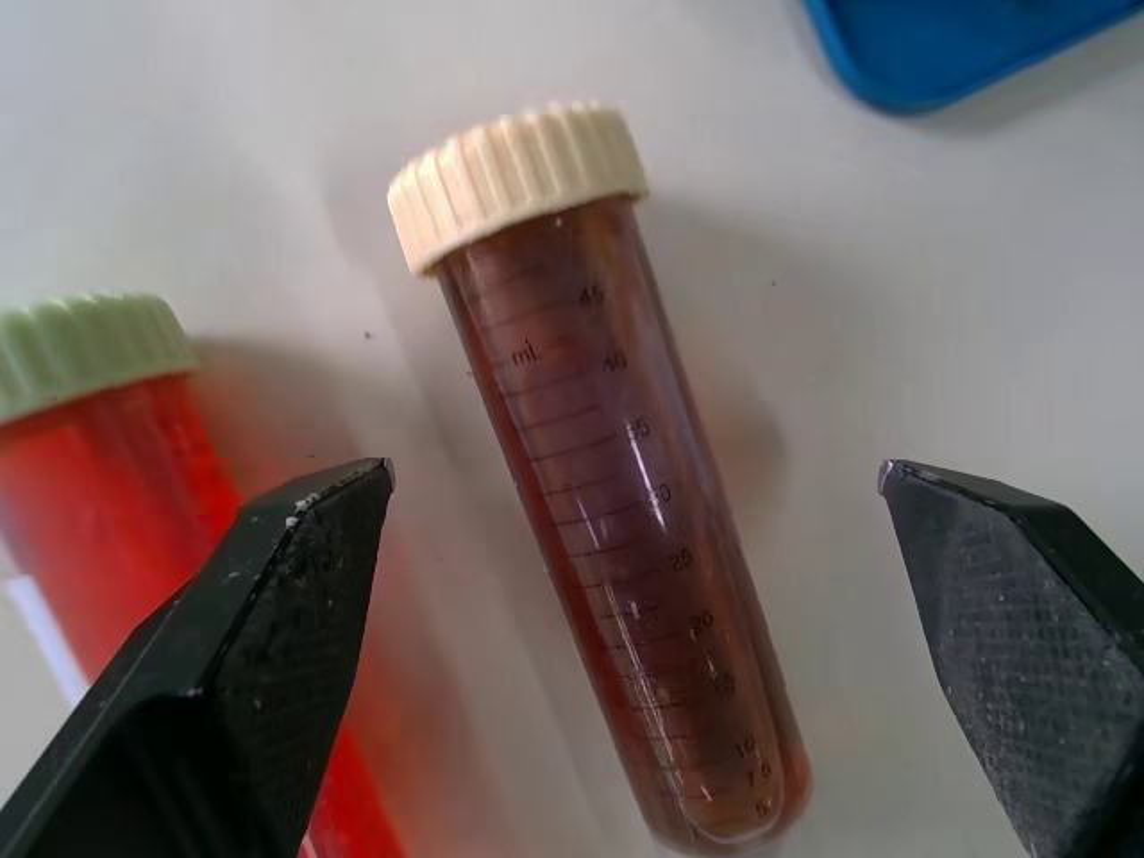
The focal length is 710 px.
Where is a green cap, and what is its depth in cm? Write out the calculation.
Pixel: (77, 347)
Endpoints: (71, 296), (97, 389)
Span in the image = √((97 - 71)² + (389 - 296)²) = 97 px
True span ≈ 1.2 cm
Depth = focal length × true span / span in the image = 710 × 1.2 / 97 = 8.8 cm
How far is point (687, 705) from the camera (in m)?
0.100
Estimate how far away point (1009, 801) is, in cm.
7.3
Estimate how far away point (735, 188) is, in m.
0.116
